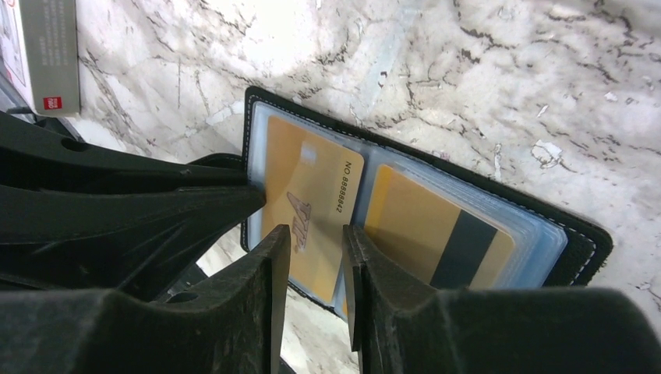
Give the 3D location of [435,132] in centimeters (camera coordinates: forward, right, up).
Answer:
(12.2, 3.7, 2.1)

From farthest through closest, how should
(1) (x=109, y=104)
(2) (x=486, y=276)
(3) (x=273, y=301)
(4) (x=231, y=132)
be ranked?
(1) (x=109, y=104), (4) (x=231, y=132), (2) (x=486, y=276), (3) (x=273, y=301)

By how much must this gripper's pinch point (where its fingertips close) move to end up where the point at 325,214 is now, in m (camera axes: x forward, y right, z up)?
(0.007, 0.003, 0.007)

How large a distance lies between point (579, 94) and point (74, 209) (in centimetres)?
16.6

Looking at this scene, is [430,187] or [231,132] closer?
[430,187]

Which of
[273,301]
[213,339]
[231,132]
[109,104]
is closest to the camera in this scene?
[213,339]

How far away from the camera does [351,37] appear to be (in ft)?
0.423

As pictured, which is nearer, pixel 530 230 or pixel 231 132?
pixel 530 230

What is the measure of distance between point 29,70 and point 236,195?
236 mm

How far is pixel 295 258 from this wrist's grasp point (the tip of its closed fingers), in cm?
3.7

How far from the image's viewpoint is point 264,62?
160 millimetres

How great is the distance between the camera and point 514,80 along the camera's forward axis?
102 millimetres

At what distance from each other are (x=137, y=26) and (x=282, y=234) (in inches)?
7.12

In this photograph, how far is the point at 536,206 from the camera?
0.354 ft

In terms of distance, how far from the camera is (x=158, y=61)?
0.693ft

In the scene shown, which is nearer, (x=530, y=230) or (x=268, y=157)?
(x=530, y=230)

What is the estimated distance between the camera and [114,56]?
0.243m

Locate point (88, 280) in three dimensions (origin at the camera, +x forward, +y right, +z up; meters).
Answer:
(0.135, -0.099, -0.037)

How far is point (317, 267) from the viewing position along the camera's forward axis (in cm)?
17.1

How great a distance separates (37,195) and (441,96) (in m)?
0.141

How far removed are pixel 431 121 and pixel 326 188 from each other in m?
0.054

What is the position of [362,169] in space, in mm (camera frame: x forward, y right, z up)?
(138, 12, 8)

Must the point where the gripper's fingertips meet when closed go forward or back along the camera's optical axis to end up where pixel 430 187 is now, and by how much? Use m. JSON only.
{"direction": "back", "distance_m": 0.027}

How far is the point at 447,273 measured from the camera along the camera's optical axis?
0.126m

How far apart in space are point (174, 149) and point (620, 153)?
0.783 feet

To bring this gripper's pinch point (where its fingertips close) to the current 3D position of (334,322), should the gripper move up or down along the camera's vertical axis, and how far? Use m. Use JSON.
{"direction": "down", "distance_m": 0.058}

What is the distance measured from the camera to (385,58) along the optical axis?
0.407ft
